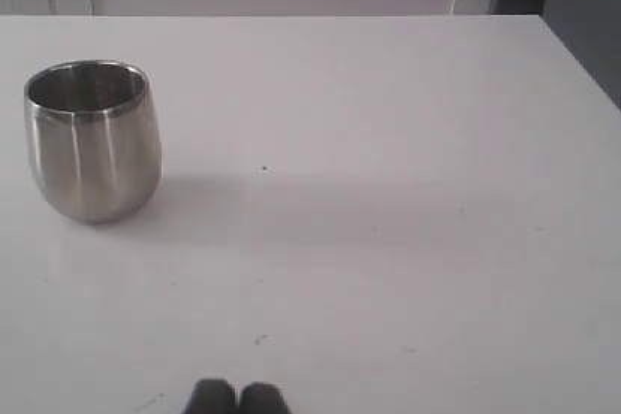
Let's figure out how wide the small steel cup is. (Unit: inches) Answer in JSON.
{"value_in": 2.8}

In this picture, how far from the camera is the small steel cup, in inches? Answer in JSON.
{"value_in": 15.2}

